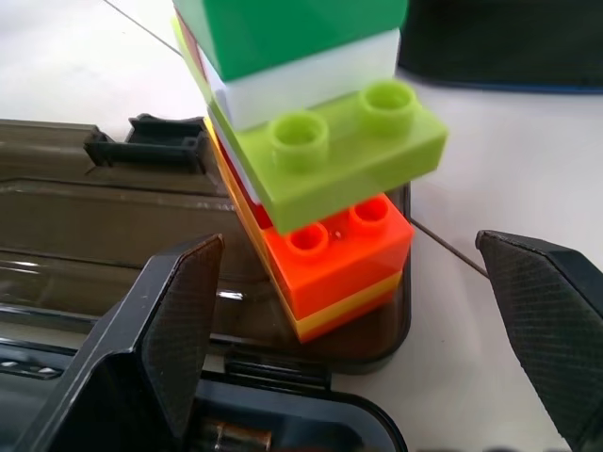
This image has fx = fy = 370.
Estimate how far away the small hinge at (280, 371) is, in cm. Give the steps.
Actual size ~ 2.8 cm
Edge pixels: (224, 362), (329, 379)
Apparent size = sqrt((329 - 224)**2 + (379 - 362)**2) = 106 px
Depth = focal length * actual size / apparent size = 370 * 2.8 / 106 = 9.8 cm
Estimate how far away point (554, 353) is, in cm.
6.9
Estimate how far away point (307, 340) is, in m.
0.106
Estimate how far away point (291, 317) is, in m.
0.102
